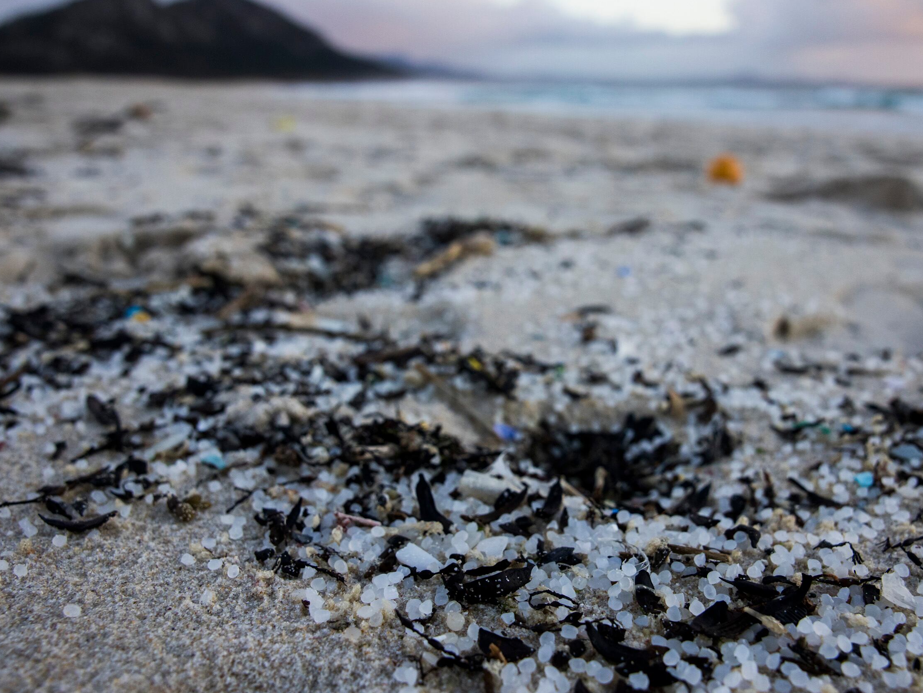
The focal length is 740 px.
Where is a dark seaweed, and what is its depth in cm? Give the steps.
Location: (487, 585)
Edges: (448, 591), (529, 578)
Size in pixels = sqrt((529 - 448)^2 + (591 - 578)^2) = 82 px
Real size ≈ 2.1 cm
Depth = focal length * real size / size in pixels = 740 * 2.1 / 82 = 19.0 cm
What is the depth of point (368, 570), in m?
0.193
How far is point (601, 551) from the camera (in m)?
0.198
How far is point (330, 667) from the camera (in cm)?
17.3
